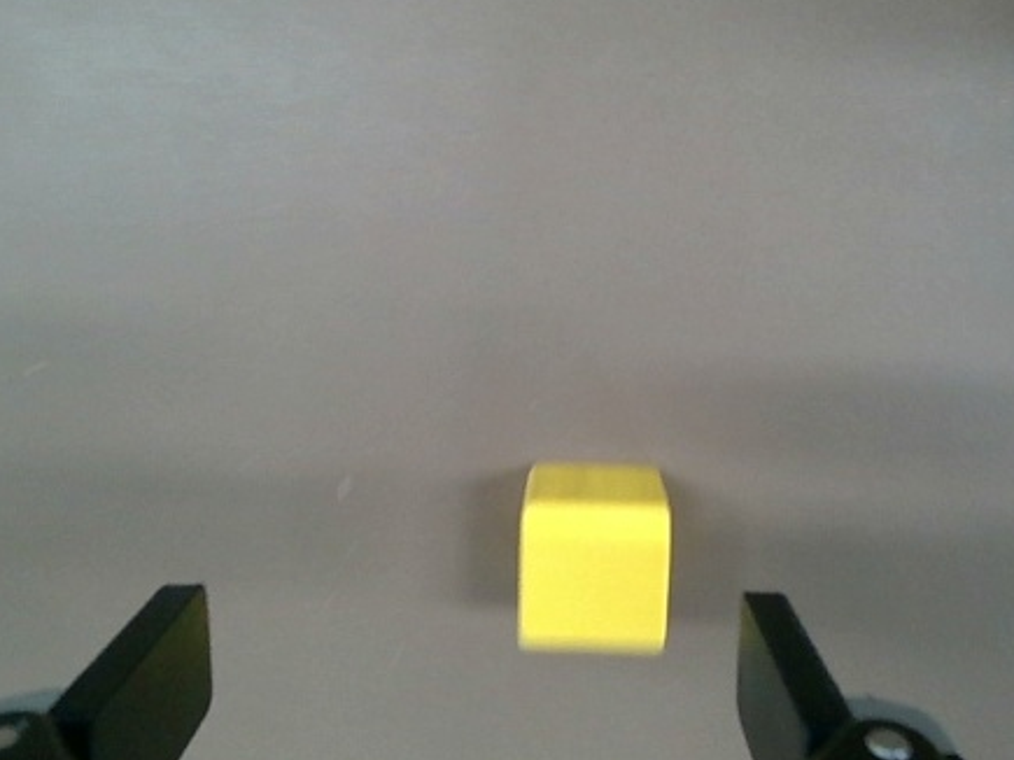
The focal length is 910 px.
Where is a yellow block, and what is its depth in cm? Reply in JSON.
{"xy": [595, 521], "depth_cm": 30.2}
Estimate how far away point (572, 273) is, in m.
0.339
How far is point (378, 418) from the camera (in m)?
0.347
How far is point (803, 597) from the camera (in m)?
0.345
